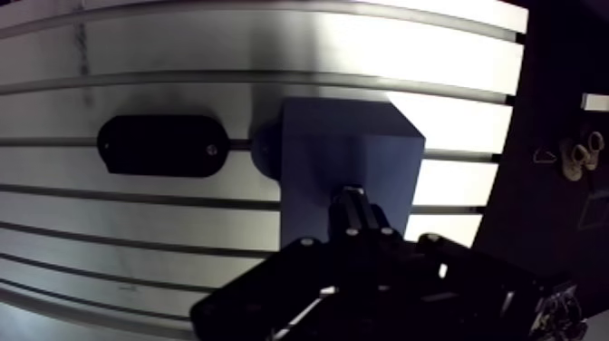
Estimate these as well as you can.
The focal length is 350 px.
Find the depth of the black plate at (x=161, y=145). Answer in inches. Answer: 9.3 in
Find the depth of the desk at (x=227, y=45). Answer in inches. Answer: 8.5 in
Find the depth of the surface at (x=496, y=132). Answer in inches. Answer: 9.4 in
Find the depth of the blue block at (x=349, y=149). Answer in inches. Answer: 6.8 in
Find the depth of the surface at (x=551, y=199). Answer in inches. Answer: 55.7 in
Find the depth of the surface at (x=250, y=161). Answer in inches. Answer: 10.0 in
